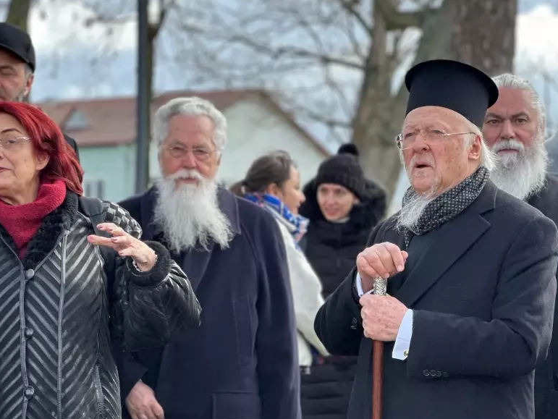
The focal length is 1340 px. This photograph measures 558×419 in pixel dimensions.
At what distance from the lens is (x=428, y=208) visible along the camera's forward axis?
426cm

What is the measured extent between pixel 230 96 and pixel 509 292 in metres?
41.8

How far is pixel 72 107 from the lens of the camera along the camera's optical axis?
2532 inches

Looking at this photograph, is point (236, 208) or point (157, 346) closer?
point (157, 346)

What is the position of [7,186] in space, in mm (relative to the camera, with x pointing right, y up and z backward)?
(-866, 74, -4270)

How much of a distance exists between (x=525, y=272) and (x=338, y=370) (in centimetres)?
358

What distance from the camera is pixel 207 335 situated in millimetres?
5380

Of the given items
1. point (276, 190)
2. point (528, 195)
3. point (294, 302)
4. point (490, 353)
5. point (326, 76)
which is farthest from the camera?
point (326, 76)

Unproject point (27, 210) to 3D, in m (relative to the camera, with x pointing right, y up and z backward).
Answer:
(-0.80, 0.00, -4.28)

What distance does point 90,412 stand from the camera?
4.16m

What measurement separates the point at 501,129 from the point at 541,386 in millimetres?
1083

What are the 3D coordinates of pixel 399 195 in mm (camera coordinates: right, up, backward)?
(2981, 358, -33363)

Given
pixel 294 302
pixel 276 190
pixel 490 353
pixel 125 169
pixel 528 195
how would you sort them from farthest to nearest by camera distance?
pixel 125 169
pixel 276 190
pixel 294 302
pixel 528 195
pixel 490 353

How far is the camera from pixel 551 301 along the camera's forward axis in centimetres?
413

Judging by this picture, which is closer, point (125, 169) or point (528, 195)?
point (528, 195)

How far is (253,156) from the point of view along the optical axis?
66492 mm

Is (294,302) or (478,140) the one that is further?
(294,302)

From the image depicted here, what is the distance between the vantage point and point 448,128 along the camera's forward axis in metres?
4.25

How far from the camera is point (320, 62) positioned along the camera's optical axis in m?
28.2

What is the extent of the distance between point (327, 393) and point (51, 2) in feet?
40.3

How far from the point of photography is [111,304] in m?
4.41

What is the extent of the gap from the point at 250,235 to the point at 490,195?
1.59m

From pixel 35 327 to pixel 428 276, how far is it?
123 centimetres
